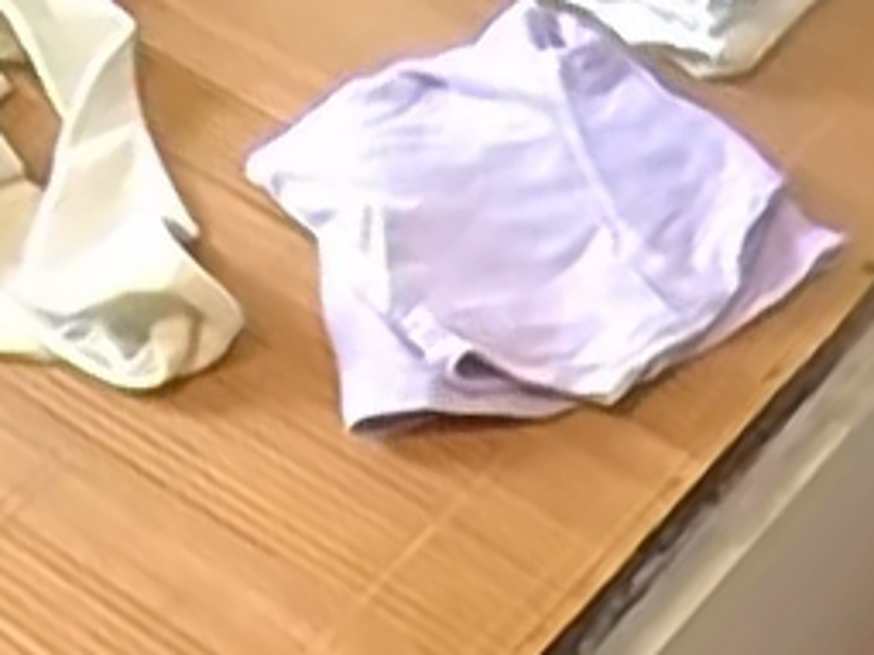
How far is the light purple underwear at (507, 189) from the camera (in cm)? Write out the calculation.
Edges: (343, 422), (799, 203)
Actual span ≈ 22.7 cm
Span in pixels = sqrt((799 - 343)^2 + (422 - 203)^2) = 506 px
Focal length ≈ 2000 px
Depth = focal length * actual span / span in pixels = 2000 * 22.7 / 506 = 89.7 cm
